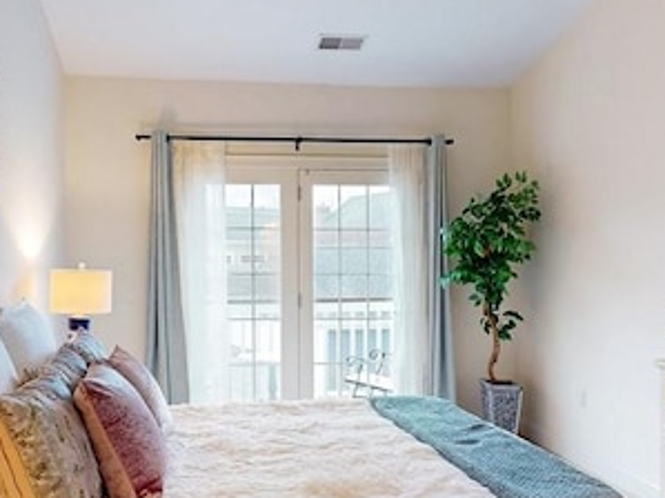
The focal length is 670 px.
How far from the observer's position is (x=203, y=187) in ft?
15.3

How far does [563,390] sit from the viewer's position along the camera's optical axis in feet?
14.7

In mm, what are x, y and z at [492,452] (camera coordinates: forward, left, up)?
(2233, -540, -690)

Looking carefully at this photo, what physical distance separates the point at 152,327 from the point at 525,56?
10.4ft

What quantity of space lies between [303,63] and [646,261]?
2500mm

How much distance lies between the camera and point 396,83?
4956mm

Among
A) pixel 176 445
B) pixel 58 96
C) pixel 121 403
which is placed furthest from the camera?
pixel 58 96

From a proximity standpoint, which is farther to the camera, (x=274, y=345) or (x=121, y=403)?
(x=274, y=345)

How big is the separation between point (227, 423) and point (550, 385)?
2719 mm

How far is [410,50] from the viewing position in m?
4.50

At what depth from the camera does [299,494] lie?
1.94 m

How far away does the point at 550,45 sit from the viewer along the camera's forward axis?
4618 mm

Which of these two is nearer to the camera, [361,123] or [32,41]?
[32,41]

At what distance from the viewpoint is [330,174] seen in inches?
193

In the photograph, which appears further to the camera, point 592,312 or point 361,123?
point 361,123

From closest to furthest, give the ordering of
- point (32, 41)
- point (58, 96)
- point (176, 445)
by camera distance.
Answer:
point (176, 445)
point (32, 41)
point (58, 96)

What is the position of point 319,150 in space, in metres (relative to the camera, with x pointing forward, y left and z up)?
(4.86, 0.10, 0.70)

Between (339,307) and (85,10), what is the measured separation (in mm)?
2530

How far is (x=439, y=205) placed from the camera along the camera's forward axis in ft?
16.0

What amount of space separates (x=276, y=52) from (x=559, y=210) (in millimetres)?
2159

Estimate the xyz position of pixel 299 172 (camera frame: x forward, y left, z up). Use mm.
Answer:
(4868, 244, 546)

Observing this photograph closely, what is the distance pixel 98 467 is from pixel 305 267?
10.2 ft

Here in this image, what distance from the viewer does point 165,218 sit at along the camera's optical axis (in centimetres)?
454
